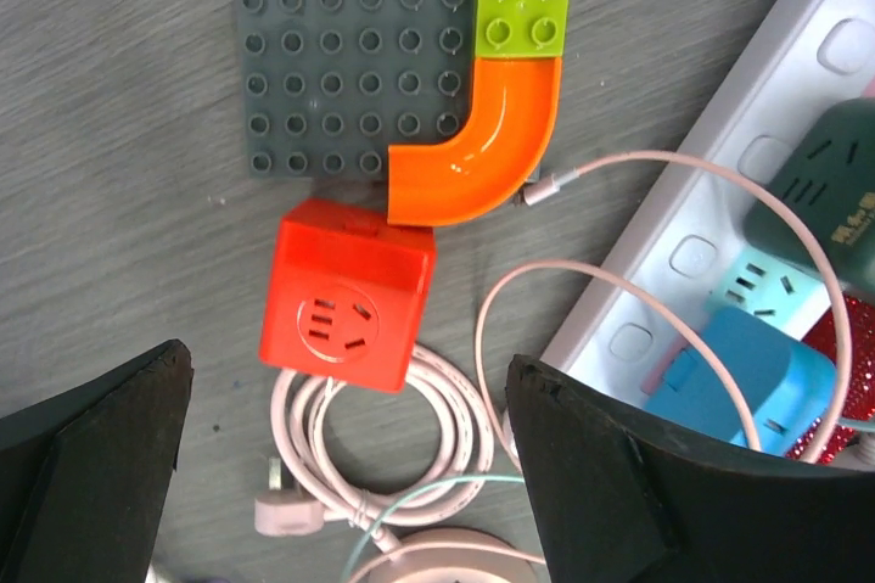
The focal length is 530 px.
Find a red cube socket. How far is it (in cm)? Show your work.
Pixel: (351, 272)
Endpoints: (272, 276), (422, 311)
Size in the image = sqrt((422 - 272)^2 + (311 - 276)^2) = 154 px
True size: about 5.7 cm
Distance = focal length * true size / size in the image = 530 * 5.7 / 154 = 19.6 cm
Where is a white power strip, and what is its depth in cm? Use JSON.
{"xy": [802, 71], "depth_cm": 18.2}
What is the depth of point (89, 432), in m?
0.088
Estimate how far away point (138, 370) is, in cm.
11.4
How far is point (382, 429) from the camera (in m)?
0.280
